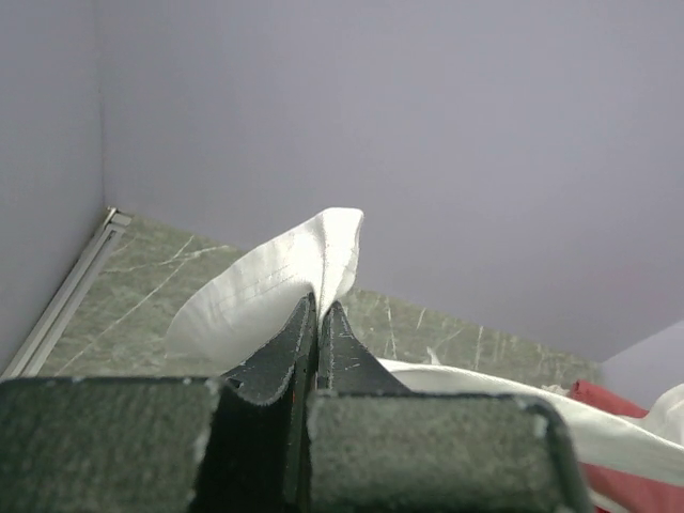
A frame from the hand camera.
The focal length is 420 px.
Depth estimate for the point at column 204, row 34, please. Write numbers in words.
five hundred forty-three millimetres

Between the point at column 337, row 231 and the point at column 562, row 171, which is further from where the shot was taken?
the point at column 562, row 171

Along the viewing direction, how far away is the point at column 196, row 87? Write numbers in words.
five hundred ninety-eight millimetres

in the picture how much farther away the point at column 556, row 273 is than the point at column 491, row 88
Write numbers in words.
two hundred fifty-four millimetres

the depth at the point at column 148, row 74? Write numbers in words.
five hundred ninety millimetres

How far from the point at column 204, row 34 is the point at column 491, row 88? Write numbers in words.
three hundred eighty-six millimetres

